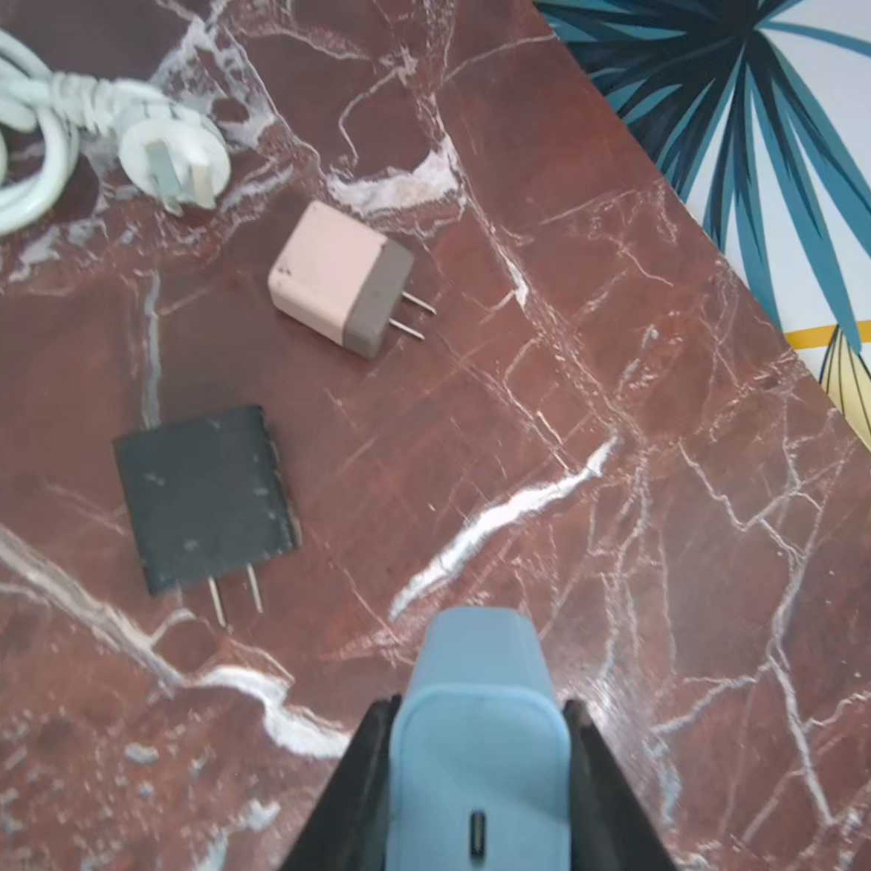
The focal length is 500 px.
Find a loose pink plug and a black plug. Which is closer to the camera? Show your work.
Loose pink plug: pixel (338, 282), depth ≈ 19.3 cm
Black plug: pixel (206, 498), depth ≈ 16.9 cm
Comparison: 16.9 < 19.3
Closer: black plug
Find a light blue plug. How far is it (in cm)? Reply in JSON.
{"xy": [477, 740], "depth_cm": 7.9}
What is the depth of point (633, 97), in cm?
32.5
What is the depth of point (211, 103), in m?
0.217
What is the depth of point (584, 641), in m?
0.228
